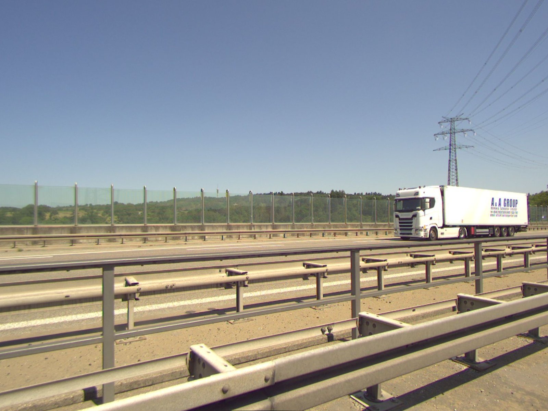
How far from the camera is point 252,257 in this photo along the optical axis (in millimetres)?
12457

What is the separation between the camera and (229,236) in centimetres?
2439

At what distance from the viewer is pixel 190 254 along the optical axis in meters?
13.6

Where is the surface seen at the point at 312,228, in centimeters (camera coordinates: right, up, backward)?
(318, -183, -2816)

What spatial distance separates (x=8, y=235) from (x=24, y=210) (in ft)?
6.01

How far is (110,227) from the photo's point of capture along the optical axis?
20.9 metres

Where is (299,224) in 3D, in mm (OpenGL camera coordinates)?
(2209, -1582, -28937)

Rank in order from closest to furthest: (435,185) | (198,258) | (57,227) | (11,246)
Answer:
(198,258) < (11,246) < (57,227) < (435,185)

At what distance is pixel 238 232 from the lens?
25577 millimetres

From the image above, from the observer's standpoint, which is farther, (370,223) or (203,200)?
(370,223)

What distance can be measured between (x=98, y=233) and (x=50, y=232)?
2.61m

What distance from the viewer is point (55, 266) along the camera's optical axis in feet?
33.9

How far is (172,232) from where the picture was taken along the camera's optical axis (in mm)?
21797

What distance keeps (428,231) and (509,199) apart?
12319 millimetres

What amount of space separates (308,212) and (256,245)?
12.1 metres

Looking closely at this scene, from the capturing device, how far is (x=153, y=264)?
10688 mm

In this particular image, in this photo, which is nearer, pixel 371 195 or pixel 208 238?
pixel 208 238

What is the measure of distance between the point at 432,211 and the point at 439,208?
91 cm

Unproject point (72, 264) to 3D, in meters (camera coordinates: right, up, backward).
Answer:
(-6.68, -1.88, -10.97)

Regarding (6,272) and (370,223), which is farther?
(370,223)

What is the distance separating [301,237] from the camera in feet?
86.0

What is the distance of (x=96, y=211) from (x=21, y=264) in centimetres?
1027

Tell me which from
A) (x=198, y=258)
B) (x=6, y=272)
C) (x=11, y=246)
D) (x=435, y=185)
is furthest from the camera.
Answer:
(x=435, y=185)
